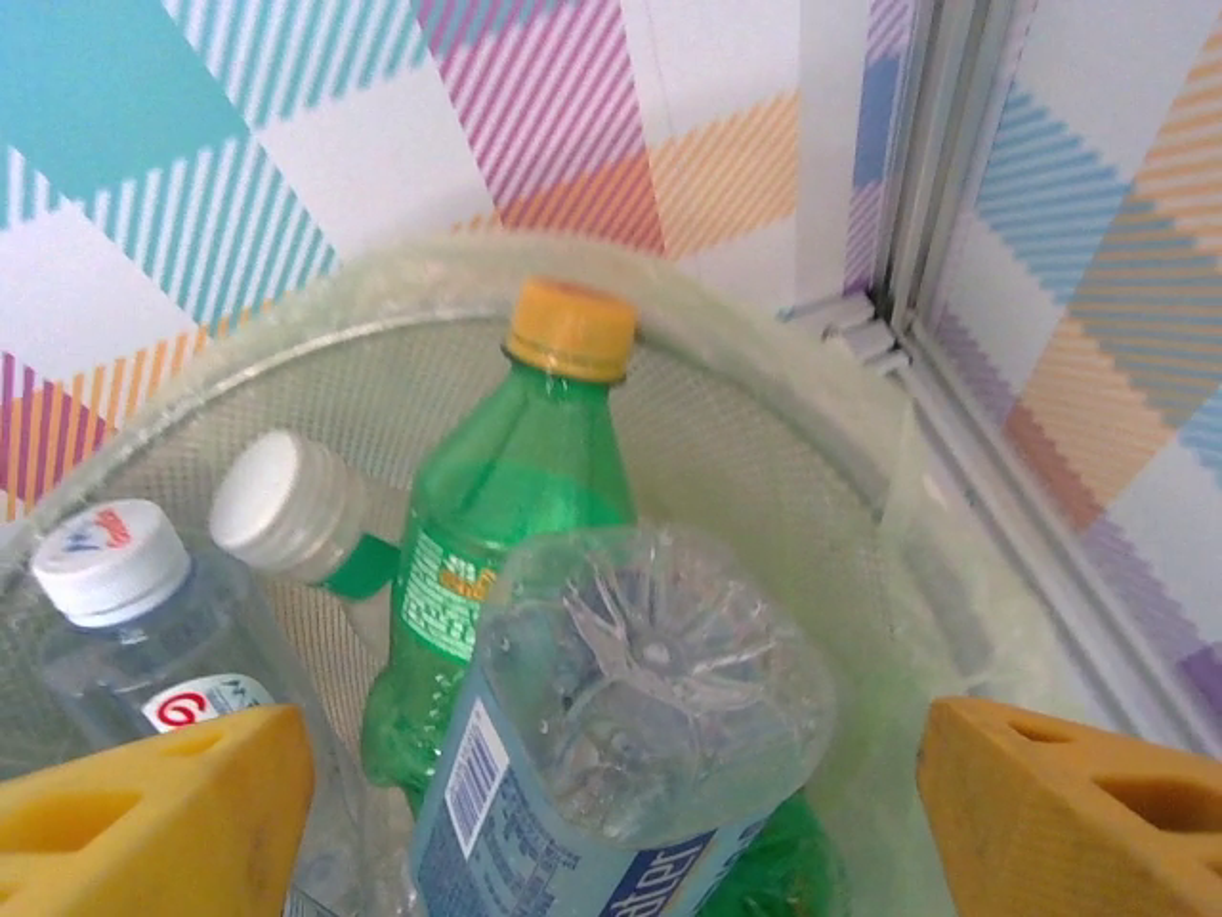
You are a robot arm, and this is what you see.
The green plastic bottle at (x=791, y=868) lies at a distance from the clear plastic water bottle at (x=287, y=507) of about 17.1 centimeters.
